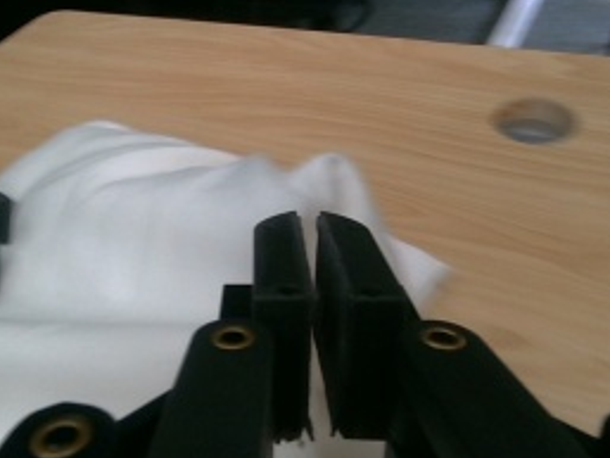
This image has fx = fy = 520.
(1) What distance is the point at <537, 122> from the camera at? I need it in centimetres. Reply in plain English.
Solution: The z-distance from the camera to the point at <537, 122> is 34.6 cm.
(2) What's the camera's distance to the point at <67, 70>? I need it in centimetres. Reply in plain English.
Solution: Looking through the camera, the point at <67, 70> is about 48.7 cm away.
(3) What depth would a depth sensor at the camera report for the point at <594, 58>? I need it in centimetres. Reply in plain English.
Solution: As far as I can tell, the point at <594, 58> is 38.6 cm from the camera.
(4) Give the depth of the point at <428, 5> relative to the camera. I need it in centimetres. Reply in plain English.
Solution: The scene depth at the point at <428, 5> is 179.7 cm.
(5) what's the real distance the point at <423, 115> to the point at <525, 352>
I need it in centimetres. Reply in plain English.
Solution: Going straight from the point at <423, 115> to the point at <525, 352> covers 18.5 cm.
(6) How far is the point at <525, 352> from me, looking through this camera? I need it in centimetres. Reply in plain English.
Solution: Measured from the camera, the point at <525, 352> is 23.7 cm away.
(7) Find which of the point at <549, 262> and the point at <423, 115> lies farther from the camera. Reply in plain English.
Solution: From the camera's viewpoint, the farther of the point at <549, 262> and the point at <423, 115> is the point at <423, 115>.
